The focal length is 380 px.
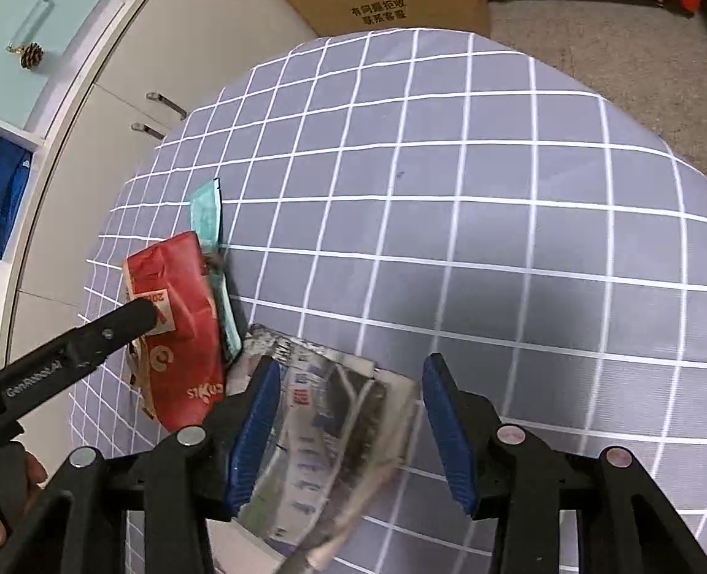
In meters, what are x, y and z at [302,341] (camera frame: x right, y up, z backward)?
(-0.028, -0.030, -0.205)

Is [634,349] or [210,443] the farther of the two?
[634,349]

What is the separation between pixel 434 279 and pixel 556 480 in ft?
0.413

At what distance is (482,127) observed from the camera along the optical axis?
0.181 m

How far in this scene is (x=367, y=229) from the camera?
7.97 inches

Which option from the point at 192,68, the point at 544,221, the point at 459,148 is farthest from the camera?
the point at 192,68

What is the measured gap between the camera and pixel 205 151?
0.296m

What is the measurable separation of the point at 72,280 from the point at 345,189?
0.581 meters

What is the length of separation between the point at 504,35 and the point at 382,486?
50.23 inches

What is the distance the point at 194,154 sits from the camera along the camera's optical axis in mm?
303

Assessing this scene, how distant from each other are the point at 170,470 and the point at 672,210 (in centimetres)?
20.7

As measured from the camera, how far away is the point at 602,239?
14.2 cm

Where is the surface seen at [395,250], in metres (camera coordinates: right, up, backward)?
(0.021, 0.019, -0.192)

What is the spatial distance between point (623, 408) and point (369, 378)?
0.119 m

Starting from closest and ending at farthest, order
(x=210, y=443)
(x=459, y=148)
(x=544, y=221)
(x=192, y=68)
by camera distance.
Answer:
(x=210, y=443), (x=544, y=221), (x=459, y=148), (x=192, y=68)

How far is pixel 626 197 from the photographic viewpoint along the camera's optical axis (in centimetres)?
13.9

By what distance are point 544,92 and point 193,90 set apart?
0.736 metres

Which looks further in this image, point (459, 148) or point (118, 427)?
point (118, 427)

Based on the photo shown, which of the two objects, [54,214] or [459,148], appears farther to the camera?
[54,214]

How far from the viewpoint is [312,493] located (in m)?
0.166

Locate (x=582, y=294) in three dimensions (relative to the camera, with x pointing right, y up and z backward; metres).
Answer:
(0.100, -0.004, -0.143)

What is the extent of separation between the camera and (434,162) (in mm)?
191

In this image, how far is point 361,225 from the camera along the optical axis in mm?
205
